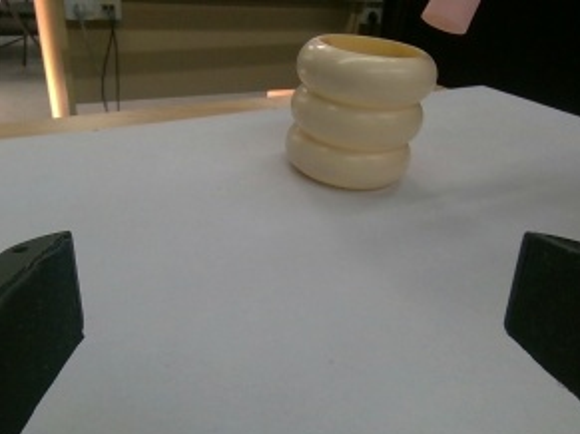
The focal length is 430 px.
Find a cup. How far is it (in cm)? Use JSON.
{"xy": [361, 110], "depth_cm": 30.4}
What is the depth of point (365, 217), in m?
0.309
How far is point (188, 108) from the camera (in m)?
0.520
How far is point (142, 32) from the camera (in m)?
1.448
